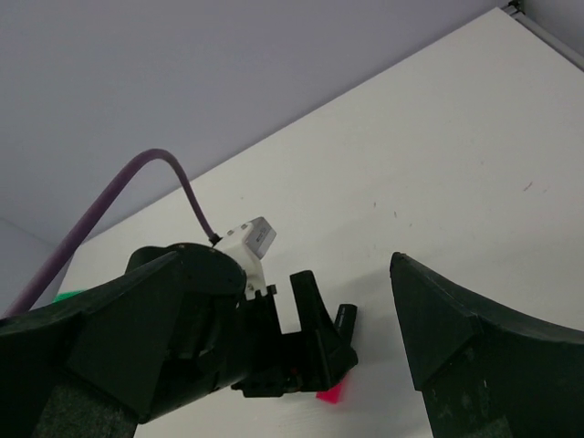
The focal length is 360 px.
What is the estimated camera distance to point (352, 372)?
1.231 ft

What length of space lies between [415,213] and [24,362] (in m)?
0.43

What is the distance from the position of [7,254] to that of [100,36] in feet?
2.00

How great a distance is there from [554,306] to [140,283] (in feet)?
1.13

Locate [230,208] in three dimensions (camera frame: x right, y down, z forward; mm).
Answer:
(-130, -15, 672)

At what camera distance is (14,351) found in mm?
62

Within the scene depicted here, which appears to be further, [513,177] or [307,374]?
[513,177]

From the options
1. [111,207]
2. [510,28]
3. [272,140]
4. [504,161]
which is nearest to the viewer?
[504,161]

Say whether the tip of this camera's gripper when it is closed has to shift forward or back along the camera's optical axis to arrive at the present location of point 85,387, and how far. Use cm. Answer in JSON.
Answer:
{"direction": "back", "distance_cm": 6.7}

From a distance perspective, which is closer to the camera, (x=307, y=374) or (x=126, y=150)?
(x=307, y=374)

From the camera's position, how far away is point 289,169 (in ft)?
2.10

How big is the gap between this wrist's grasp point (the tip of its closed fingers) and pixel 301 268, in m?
0.35

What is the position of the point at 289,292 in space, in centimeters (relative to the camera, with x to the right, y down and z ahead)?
(-1.4, 10.2, 48.1)

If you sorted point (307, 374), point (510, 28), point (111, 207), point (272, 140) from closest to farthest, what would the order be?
point (307, 374) < point (510, 28) < point (272, 140) < point (111, 207)

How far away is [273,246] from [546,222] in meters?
0.35

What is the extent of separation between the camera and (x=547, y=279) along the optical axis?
1.072 feet

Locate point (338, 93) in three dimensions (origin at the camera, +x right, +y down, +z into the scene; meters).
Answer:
(0.074, -0.239, 0.696)

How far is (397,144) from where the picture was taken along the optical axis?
531 mm

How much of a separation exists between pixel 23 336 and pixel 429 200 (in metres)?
0.44

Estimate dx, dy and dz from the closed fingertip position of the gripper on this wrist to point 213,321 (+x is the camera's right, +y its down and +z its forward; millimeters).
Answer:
(-46, 45, 68)

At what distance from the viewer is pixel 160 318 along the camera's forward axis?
0.12 m

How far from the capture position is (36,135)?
2.335ft

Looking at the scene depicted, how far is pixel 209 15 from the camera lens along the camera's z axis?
576 mm

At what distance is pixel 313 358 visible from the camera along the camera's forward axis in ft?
0.96

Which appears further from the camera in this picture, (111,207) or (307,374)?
(111,207)

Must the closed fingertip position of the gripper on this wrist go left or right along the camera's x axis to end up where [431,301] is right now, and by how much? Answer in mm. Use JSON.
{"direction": "right", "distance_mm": 44}

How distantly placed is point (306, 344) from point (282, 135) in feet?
1.64
